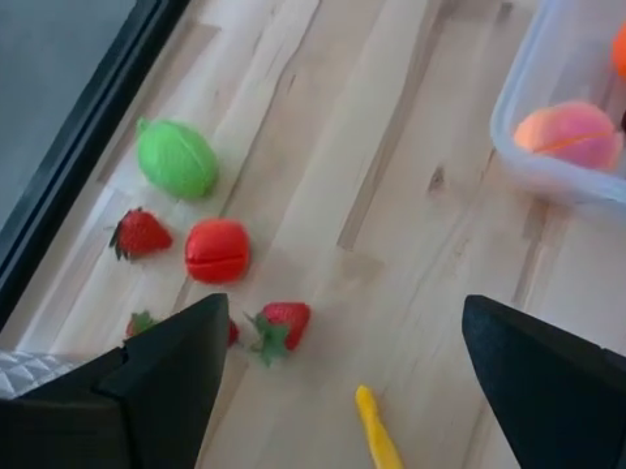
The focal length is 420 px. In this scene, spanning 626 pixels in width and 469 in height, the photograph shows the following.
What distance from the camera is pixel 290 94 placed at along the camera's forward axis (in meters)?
0.339

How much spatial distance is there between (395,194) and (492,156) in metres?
0.069

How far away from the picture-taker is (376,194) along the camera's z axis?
296 mm

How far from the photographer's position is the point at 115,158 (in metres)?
0.361

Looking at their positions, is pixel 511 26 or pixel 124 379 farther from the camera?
pixel 511 26

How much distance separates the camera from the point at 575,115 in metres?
0.233

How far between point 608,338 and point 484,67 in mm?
198

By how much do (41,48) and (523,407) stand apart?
2.199 metres

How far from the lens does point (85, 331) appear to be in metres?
0.316

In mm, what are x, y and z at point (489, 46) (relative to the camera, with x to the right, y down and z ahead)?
(130, -139, 311)

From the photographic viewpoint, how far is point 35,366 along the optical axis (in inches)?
10.51

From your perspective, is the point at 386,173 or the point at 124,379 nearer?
the point at 124,379

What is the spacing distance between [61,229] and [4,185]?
155.0 cm

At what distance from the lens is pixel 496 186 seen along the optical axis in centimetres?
27.8

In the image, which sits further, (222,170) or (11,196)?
(11,196)

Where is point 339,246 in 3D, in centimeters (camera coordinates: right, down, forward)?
(1.8, 0.9, 29.0)

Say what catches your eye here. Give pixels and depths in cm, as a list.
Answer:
- red ball [218, 250]: 27.1 cm

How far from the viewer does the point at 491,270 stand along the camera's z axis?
26.3cm
